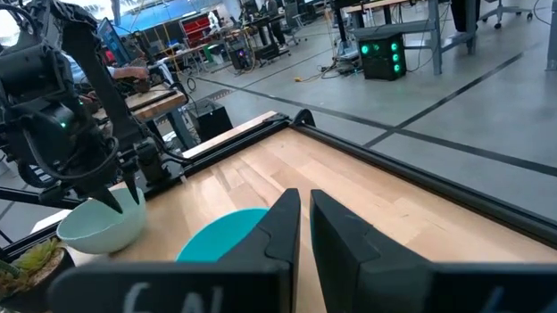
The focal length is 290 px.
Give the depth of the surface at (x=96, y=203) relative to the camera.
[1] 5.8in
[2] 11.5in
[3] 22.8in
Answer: 3
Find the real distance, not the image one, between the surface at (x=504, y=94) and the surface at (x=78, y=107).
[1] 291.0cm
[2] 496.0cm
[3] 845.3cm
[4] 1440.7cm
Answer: 1
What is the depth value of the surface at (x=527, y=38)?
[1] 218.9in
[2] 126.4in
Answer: 2
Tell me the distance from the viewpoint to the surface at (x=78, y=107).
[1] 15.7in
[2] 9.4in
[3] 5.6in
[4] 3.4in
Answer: 1
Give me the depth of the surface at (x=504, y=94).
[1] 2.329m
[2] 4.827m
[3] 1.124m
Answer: 1
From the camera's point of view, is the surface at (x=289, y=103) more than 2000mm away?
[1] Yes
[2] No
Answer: 1
